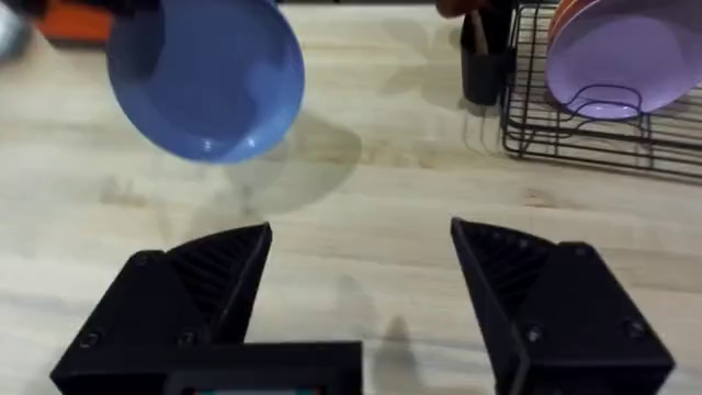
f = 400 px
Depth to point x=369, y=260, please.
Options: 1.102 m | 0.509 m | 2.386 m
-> 0.509 m
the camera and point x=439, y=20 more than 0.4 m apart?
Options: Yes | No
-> Yes
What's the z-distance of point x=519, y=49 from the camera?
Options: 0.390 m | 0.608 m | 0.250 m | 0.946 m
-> 0.608 m
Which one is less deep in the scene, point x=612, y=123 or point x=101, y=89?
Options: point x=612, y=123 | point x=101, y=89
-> point x=612, y=123
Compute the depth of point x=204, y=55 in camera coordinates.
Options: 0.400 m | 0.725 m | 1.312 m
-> 0.400 m
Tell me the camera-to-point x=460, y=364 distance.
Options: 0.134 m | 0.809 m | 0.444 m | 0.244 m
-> 0.444 m
